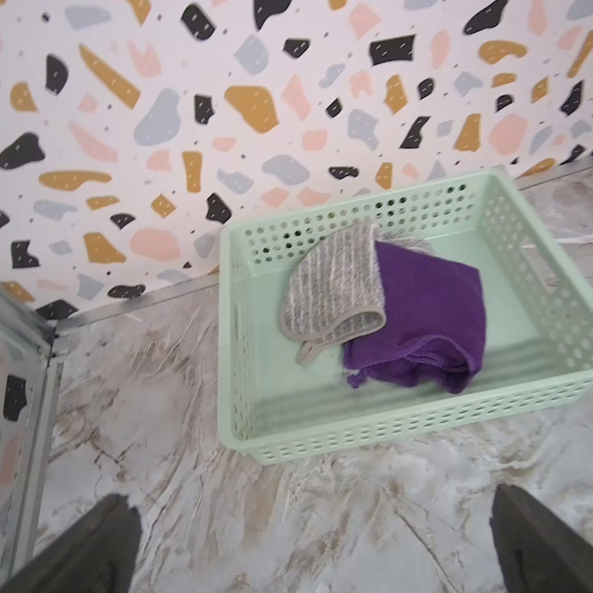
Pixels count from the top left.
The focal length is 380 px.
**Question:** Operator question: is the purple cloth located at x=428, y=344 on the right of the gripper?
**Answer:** yes

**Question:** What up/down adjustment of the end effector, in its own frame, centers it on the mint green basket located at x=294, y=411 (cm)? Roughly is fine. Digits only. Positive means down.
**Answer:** 19

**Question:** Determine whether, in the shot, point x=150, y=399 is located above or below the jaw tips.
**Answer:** above

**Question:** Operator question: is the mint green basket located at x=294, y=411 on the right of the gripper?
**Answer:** no

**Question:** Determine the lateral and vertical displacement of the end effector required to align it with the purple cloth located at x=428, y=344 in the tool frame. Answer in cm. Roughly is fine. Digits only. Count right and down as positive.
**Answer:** [11, 12]

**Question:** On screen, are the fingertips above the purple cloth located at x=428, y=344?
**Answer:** no

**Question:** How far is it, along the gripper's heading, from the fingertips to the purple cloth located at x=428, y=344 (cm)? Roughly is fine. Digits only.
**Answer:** 25

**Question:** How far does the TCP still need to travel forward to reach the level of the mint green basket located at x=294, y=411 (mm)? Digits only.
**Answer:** 227

